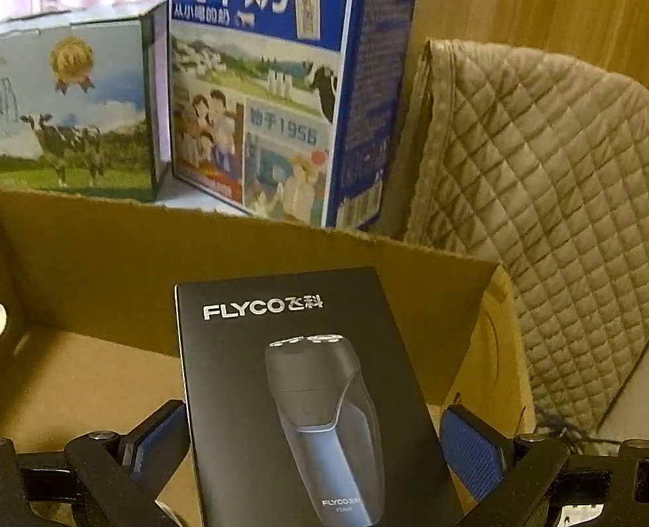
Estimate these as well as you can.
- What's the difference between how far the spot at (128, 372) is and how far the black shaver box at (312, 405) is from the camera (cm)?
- The spot at (128, 372) is farther by 19.1 centimetres.
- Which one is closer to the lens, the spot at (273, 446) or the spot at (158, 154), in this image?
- It's the spot at (273, 446).
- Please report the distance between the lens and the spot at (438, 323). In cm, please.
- Roughly 28.1 centimetres.
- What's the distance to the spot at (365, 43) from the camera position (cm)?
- That's 34.7 centimetres.
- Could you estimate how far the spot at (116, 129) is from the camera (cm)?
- I'd say 44.0 centimetres.
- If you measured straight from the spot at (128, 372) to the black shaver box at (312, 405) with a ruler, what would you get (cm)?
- Somewhere around 23.7 centimetres.
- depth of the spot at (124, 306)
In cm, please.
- Depth: 31.5 centimetres.
